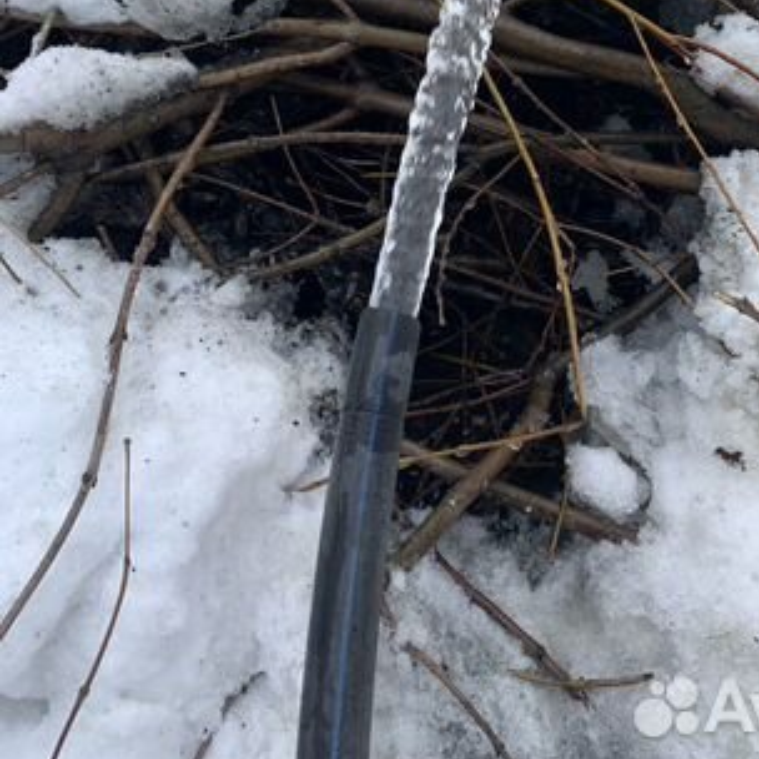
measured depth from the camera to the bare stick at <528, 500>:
977 mm.
